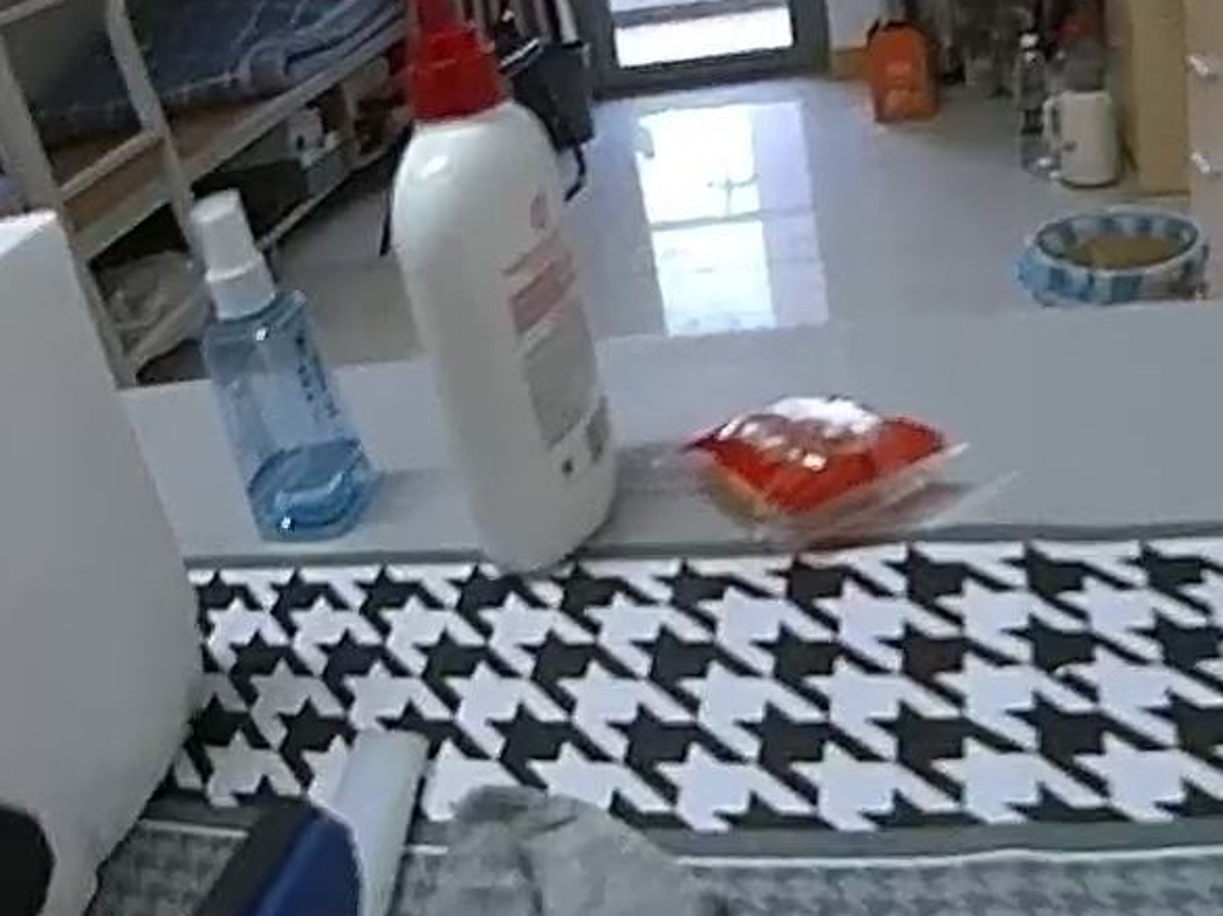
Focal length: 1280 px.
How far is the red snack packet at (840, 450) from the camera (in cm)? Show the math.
True size ≈ 7.1 cm
Edges: (717, 491), (921, 424)
Apparent size = sqrt((921 - 717)^2 + (491 - 424)^2) = 215 px
Distance = focal length * true size / apparent size = 1280 * 7.1 / 215 = 42.3 cm
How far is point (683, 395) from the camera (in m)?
0.506
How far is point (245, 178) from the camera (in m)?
3.053
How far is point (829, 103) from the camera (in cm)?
360.4
